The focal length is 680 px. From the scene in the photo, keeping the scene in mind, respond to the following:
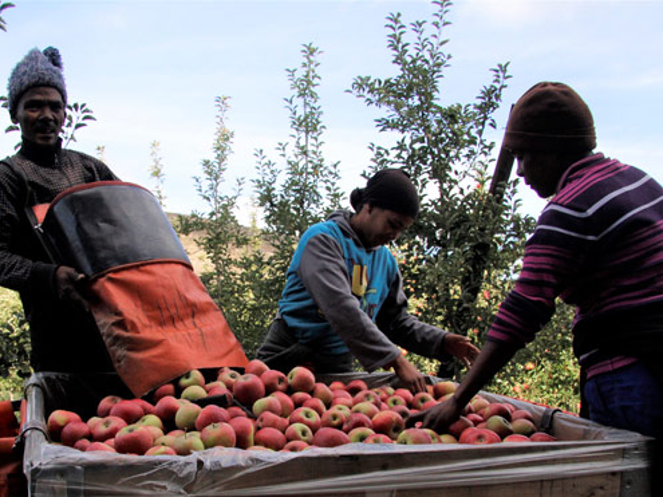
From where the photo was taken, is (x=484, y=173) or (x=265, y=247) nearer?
(x=484, y=173)

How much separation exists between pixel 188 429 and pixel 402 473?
804 millimetres

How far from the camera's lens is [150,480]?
1.53 m

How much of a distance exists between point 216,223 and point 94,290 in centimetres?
306

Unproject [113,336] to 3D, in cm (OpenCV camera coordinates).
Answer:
(-75, 30, 232)

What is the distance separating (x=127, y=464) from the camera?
60.0 inches

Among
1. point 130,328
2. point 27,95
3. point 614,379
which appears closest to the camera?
point 614,379

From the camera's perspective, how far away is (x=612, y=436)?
1.83 m

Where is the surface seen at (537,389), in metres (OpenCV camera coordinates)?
(1.82, 1.24, 6.07)

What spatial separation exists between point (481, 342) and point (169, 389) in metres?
2.47

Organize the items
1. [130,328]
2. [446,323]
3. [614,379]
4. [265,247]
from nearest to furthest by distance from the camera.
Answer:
[614,379], [130,328], [446,323], [265,247]

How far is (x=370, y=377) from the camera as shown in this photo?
3.04 meters

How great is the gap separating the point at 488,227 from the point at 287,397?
2179 millimetres

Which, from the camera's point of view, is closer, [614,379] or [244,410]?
[614,379]

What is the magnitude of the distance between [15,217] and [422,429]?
5.69ft

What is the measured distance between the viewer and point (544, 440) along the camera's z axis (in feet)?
6.81

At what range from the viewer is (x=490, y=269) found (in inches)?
167

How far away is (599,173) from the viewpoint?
6.15 feet

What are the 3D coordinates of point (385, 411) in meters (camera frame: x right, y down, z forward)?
(0.18, 0.54, 2.28)

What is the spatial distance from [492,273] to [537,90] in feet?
7.96

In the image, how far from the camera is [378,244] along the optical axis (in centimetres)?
312

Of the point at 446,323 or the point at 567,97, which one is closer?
the point at 567,97

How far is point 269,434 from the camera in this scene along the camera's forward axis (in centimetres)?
210
